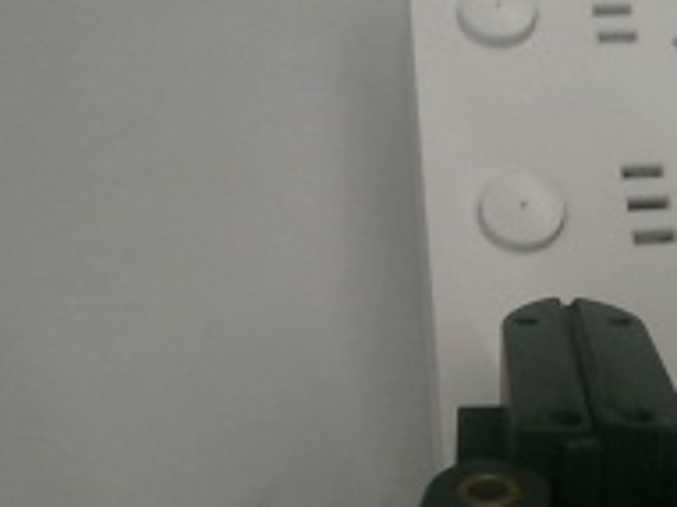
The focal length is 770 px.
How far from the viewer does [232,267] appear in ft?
0.54

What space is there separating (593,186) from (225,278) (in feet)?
0.25

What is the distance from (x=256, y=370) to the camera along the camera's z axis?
15.5 cm

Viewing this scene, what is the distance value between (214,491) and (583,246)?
0.265 ft

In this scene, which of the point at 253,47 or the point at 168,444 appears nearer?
the point at 168,444

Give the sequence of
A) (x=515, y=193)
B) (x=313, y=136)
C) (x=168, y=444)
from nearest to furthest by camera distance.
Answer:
1. (x=515, y=193)
2. (x=168, y=444)
3. (x=313, y=136)

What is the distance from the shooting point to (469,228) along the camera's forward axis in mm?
130

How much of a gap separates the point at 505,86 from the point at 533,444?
0.09 metres

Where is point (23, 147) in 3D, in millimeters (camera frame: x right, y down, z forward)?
(-66, -22, 182)

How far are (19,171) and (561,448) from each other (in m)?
0.14

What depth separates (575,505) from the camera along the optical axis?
0.07 meters

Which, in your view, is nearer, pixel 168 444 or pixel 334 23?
pixel 168 444

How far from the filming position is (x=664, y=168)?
0.429ft

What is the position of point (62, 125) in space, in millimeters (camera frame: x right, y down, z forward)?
(-59, -27, 183)

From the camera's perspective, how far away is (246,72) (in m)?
0.19

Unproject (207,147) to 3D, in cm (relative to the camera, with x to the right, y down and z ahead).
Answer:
(-2.7, -2.3, 17.8)

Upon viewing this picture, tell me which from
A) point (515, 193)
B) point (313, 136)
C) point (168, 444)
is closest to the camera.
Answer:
point (515, 193)

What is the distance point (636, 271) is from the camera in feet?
0.40

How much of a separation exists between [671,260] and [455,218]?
0.123 ft

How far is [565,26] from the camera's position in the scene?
145 millimetres

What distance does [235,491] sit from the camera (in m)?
0.15

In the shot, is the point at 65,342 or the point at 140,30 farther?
the point at 140,30
